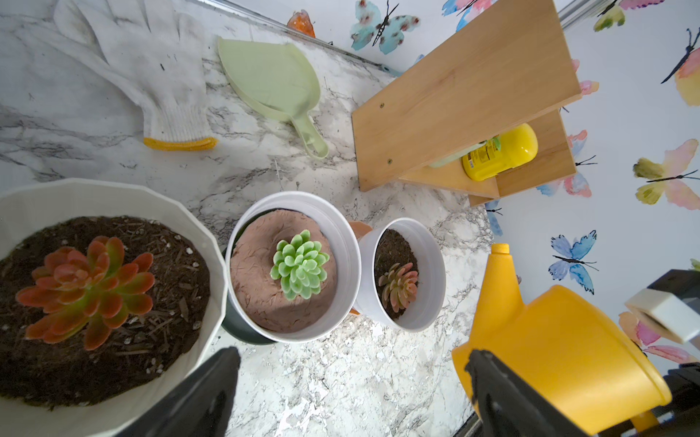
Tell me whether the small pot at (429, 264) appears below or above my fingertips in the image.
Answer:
In the image, the small pot at (429, 264) is above the fingertips.
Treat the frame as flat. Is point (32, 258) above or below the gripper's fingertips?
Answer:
In the frame, point (32, 258) is above the gripper's fingertips.
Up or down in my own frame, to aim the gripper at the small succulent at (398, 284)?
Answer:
Go down.
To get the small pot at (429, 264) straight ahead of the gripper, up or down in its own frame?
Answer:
In gripper coordinates, the vertical direction toward the small pot at (429, 264) is down.
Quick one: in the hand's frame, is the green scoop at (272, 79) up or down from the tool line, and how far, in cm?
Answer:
The gripper's vertical error to the green scoop at (272, 79), expressed in its own frame, is 10.3 cm up.
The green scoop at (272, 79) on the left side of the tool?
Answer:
Yes.
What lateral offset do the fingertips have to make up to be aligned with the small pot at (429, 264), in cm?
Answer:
From here, 11.0 cm to the right.
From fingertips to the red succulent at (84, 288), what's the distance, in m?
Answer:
roughly 0.173 m
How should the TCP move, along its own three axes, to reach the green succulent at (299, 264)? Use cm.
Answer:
Move 5.0 cm to the left, 4.9 cm down and 12.7 cm forward.
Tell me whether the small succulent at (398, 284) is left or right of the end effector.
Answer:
Right for the small succulent at (398, 284).
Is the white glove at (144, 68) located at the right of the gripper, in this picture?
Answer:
No.
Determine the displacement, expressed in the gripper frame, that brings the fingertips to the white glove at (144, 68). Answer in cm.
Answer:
The TCP reaches the white glove at (144, 68) after a tool-frame translation of 23.7 cm to the left, 10.9 cm up and 26.1 cm forward.
